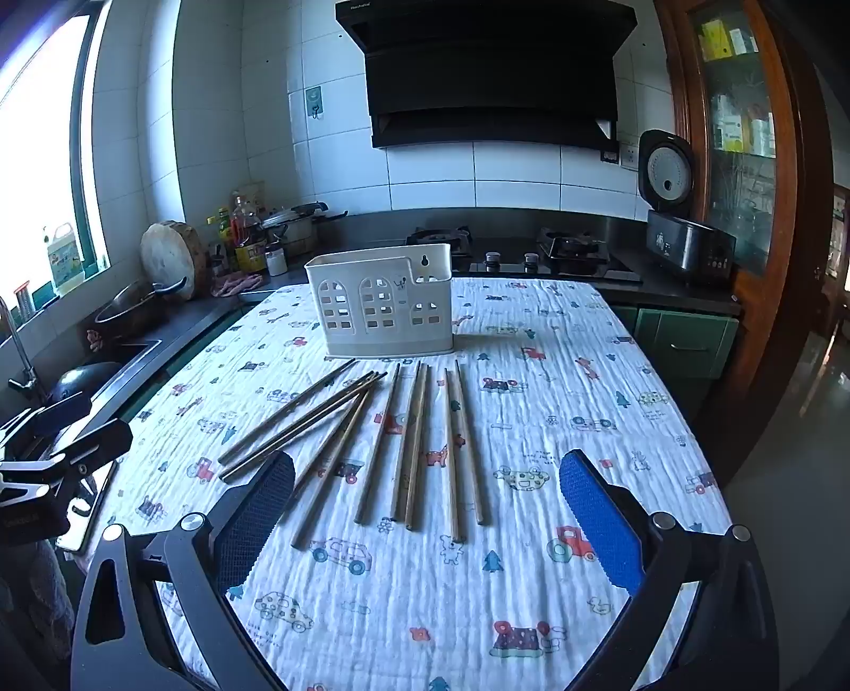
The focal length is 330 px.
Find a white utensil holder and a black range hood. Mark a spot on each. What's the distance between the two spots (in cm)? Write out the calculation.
White utensil holder: at (385, 301), depth: about 42.1 cm
Black range hood: at (488, 99), depth: about 82.8 cm
Difference across the image: about 85.0 cm
Depth difference = 82.8 - 42.1 = 40.7 cm
Straight-line distance = sqrt(difference across the image^2 + depth difference^2) = sqrt(85.0^2 + 40.7^2) = 94.2 cm
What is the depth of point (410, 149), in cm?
104.9
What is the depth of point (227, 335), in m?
0.59
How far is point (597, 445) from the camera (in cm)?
29.4
